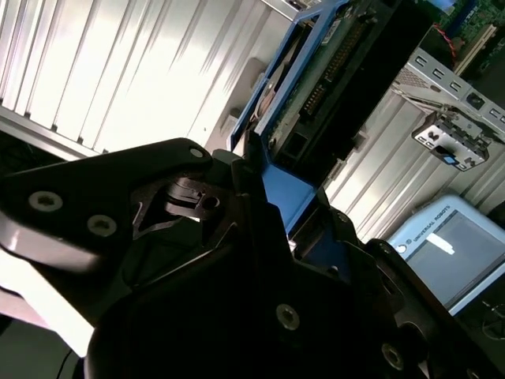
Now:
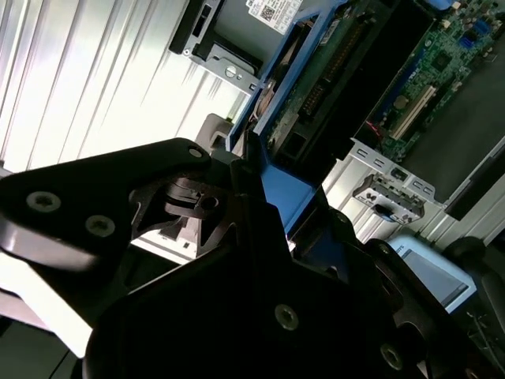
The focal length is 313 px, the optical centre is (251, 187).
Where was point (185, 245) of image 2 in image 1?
hidden
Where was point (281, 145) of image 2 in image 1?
moved
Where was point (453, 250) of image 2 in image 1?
[498, 213]
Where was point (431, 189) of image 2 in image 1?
out of view
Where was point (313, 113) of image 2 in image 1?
moved
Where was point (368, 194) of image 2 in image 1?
[431, 133]
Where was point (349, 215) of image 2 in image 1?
[392, 174]
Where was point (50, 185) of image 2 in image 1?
on the gripper
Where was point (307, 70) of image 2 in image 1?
moved
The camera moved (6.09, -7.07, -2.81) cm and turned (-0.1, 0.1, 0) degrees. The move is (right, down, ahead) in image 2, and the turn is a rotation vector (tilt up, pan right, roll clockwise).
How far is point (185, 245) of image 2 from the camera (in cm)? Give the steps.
Match in image 1: hidden, so can't triangulate
Depth by eye ≈ 55.8 cm
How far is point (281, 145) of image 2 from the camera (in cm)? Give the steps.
Match in image 1: it moved, so can't triangulate
Depth by eye ≈ 13.2 cm
